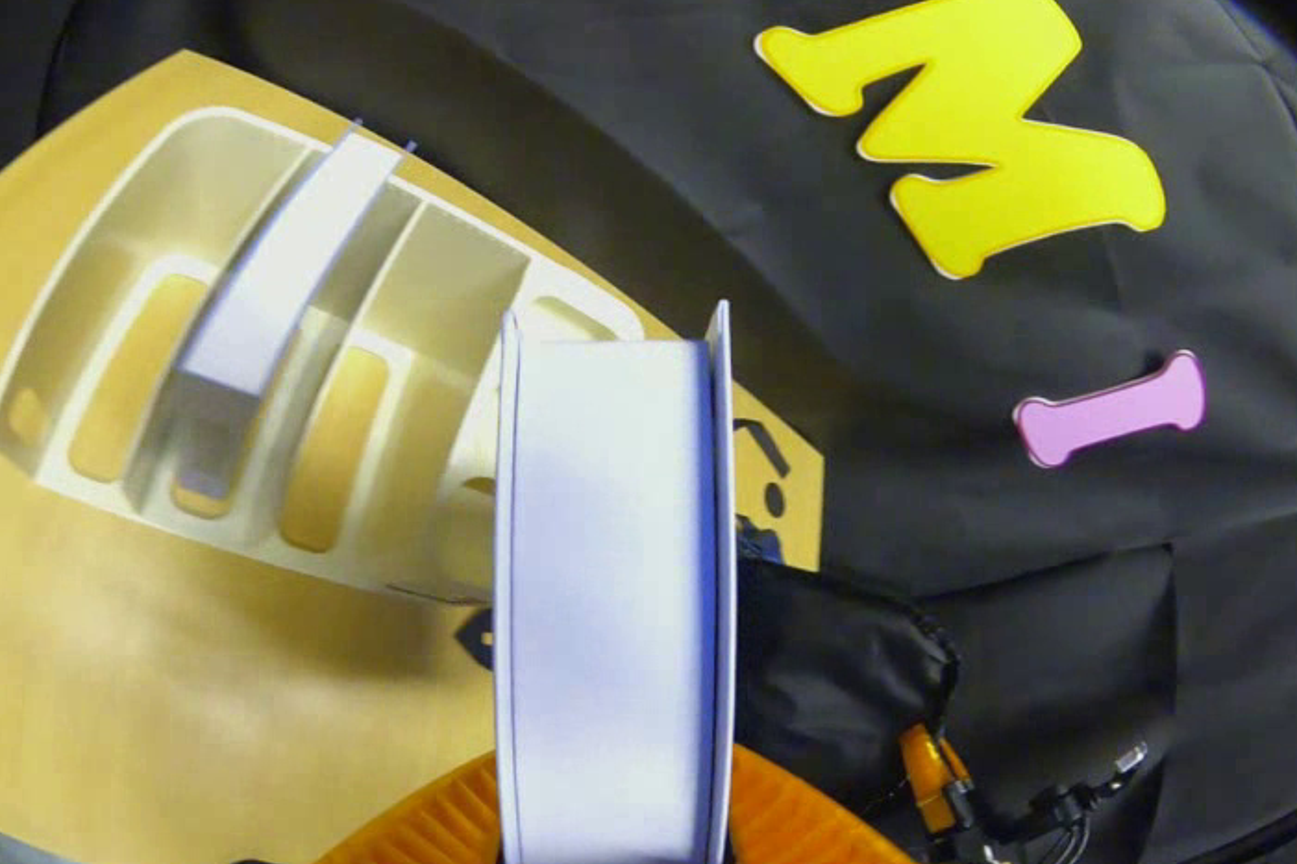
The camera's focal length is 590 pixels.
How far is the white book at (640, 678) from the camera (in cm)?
11.0
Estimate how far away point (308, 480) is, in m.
0.395
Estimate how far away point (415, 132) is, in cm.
43.1
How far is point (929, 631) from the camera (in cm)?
43.5
